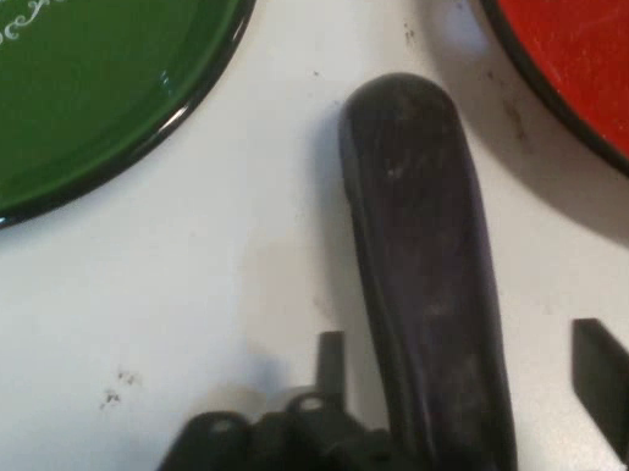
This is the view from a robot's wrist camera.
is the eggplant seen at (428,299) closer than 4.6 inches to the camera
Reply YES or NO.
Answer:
NO.
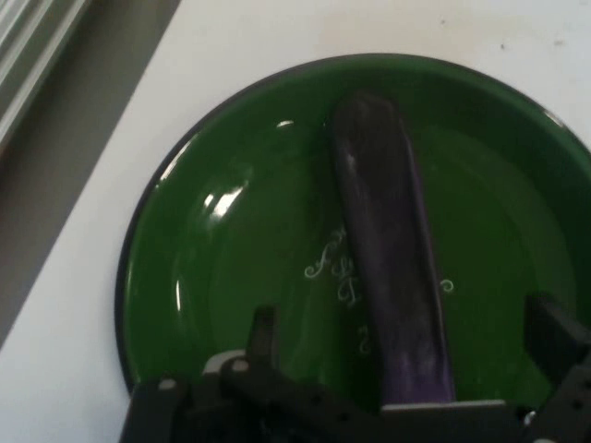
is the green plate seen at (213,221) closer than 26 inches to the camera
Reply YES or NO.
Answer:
YES.
